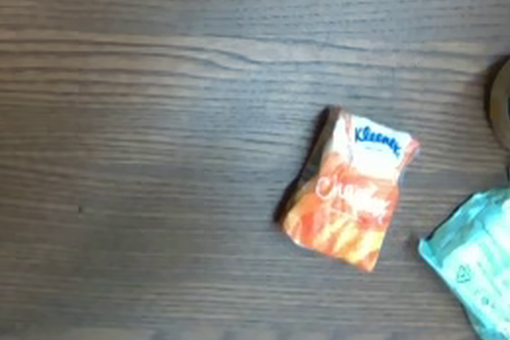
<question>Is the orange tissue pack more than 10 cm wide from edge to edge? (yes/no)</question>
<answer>No</answer>
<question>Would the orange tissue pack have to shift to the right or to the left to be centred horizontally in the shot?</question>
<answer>Left</answer>
